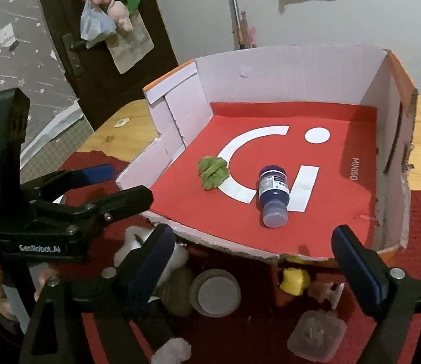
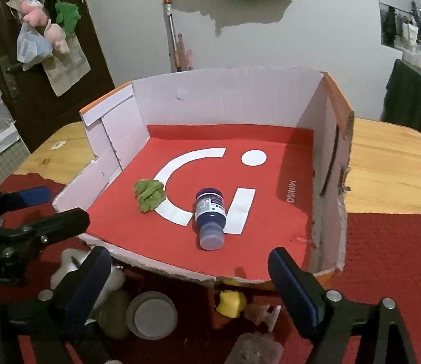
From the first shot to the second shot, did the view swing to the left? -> no
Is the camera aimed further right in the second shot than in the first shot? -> yes
